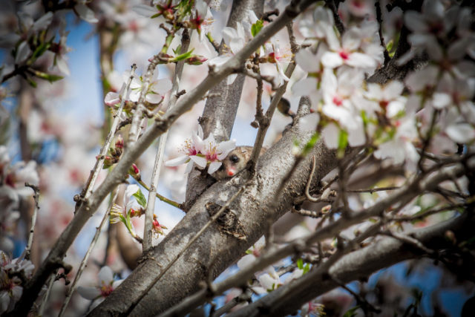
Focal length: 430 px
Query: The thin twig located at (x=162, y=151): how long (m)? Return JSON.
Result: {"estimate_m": 0.155}
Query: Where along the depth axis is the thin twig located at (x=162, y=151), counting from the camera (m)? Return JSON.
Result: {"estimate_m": 0.300}
